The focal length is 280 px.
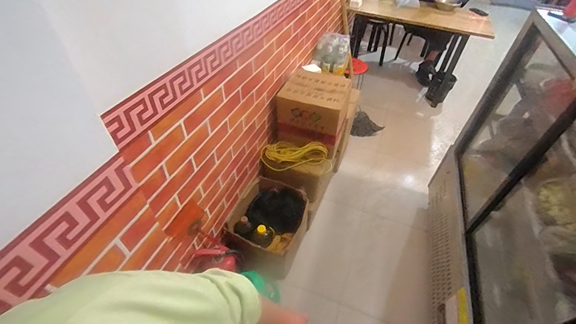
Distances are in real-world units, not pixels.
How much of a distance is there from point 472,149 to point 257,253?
1191mm

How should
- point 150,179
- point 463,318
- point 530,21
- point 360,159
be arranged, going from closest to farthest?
point 150,179 < point 530,21 < point 463,318 < point 360,159

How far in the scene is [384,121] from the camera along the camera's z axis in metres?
2.406

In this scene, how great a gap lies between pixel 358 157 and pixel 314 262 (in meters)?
0.887

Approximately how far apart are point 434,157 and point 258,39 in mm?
1634

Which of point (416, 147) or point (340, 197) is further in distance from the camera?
point (416, 147)

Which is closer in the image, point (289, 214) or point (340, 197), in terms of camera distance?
point (289, 214)

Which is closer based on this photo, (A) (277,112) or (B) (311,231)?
(A) (277,112)

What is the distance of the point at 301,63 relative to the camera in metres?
1.660

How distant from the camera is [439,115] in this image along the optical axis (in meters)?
2.531

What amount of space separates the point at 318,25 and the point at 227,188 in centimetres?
120.7

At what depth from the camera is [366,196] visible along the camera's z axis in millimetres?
1799

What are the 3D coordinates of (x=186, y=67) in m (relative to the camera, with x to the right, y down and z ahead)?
(-0.268, -0.252, 0.767)

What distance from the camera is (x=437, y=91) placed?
99.29 inches

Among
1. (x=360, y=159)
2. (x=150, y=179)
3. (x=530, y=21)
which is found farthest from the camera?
(x=360, y=159)

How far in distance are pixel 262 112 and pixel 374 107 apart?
1.526 metres

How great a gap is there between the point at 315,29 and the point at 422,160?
119.2cm

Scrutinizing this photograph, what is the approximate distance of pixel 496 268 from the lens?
1125 millimetres

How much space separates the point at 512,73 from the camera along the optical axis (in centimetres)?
114.8

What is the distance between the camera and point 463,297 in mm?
1255

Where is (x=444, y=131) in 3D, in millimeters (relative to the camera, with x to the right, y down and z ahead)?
(1336, -261, 2352)

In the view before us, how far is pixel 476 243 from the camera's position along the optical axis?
1.222 meters

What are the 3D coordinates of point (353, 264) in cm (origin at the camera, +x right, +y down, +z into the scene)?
(33.3, 51.7, 142.6)
